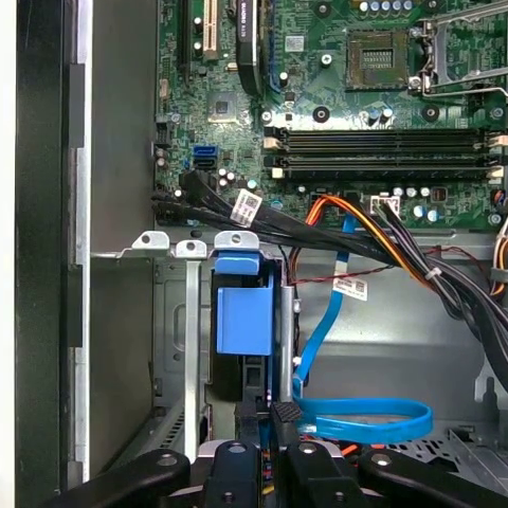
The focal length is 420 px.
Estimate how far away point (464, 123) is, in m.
0.289
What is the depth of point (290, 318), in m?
0.175
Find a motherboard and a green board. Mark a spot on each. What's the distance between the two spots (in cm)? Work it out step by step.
Motherboard: at (297, 101), depth ≈ 30.1 cm
Green board: at (302, 36), depth ≈ 30.0 cm
Gap in the image plane ≈ 4.7 cm
Depth gap = 30.1 - 30.0 = 0.1 cm
Distance = √(gap in the image plane² + depth gap²) = √(4.7² + 0.1²) = 4.7 cm
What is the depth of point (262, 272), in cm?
17.1
